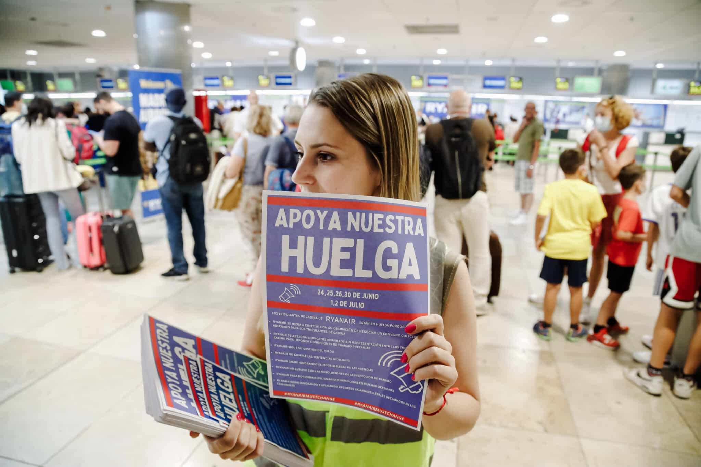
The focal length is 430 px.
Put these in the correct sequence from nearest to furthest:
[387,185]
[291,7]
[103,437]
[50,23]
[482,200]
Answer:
[387,185], [103,437], [482,200], [291,7], [50,23]

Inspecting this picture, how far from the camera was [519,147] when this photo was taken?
6777 millimetres

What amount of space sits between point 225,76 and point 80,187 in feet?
52.9

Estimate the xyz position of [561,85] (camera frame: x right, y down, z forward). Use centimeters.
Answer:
(793, -557, 1622)

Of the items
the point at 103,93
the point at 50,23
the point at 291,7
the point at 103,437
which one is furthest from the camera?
the point at 50,23

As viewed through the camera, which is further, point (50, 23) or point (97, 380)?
point (50, 23)

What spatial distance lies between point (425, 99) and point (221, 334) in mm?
16683

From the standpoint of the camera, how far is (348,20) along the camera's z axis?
8.77m

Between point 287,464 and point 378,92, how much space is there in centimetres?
77

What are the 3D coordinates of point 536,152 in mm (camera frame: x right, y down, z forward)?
(2820, -1237, 6543)

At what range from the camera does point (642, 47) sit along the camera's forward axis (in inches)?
441

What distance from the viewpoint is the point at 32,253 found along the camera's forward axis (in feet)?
14.8

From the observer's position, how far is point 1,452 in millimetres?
2160

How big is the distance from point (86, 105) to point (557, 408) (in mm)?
25837

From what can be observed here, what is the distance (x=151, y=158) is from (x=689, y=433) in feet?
20.2

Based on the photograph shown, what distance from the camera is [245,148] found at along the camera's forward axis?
3.96 m

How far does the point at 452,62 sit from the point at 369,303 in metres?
19.2

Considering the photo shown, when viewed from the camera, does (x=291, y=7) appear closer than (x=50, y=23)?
Yes

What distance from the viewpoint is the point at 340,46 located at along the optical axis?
12844 mm

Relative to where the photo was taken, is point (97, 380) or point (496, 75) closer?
point (97, 380)

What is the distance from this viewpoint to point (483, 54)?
14078mm

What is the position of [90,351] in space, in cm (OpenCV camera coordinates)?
(-185, 84, 307)

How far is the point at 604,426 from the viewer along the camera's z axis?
2.38 metres
